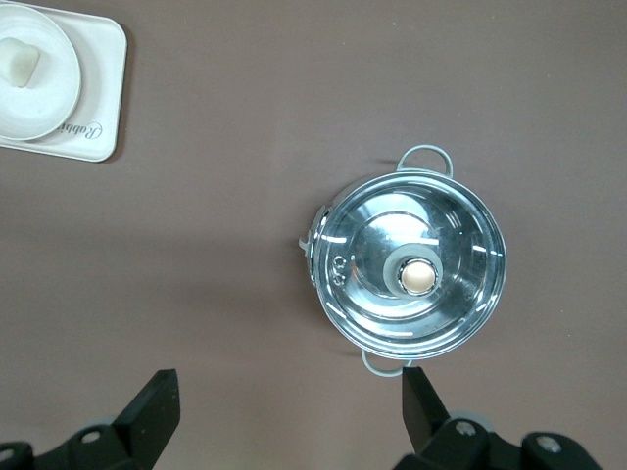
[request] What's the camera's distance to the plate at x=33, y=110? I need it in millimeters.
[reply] 601 millimeters
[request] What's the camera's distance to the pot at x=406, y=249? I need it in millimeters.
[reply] 447 millimeters
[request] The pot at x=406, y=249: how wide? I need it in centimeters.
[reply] 24.2 centimeters
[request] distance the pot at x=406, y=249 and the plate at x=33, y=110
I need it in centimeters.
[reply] 61.8 centimeters
